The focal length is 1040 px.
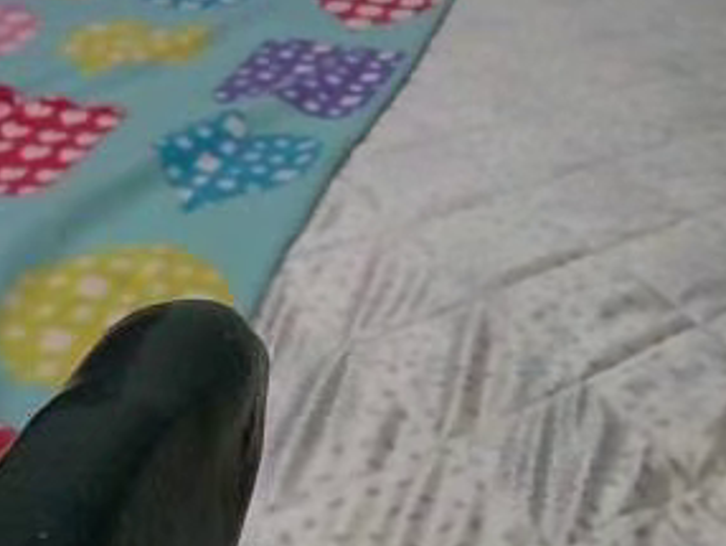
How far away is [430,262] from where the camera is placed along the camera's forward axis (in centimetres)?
68.5

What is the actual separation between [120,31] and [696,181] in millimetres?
523

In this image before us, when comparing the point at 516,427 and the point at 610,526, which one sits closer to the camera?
the point at 610,526

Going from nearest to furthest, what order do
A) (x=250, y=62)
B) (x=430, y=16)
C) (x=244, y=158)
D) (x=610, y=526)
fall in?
(x=610, y=526)
(x=244, y=158)
(x=250, y=62)
(x=430, y=16)

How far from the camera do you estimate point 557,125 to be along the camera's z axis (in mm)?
837

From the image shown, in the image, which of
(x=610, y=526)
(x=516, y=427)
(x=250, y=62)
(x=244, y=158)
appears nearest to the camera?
(x=610, y=526)

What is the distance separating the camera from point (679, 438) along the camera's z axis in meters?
0.547

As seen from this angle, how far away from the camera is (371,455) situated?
545 mm

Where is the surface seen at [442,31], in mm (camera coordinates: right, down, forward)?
(77, -229, 983)

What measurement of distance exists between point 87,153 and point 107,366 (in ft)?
2.382

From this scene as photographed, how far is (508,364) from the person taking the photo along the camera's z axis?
1.968 feet

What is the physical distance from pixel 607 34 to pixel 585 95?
5.55 inches

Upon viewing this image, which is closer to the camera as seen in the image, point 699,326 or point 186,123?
point 699,326

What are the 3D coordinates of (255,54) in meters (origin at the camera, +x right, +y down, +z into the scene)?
(-0.091, -0.191, 0.929)

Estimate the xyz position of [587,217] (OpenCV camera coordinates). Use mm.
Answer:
(161, -40, 727)

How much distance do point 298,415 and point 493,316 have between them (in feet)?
0.464

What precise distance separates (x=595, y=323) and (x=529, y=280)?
59mm

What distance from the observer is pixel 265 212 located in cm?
72.8

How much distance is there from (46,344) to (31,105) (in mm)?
292

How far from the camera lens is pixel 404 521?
1.667ft

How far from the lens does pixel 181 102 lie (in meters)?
0.851

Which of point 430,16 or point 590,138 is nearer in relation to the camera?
point 590,138

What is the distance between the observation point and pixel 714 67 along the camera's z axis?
0.929 m
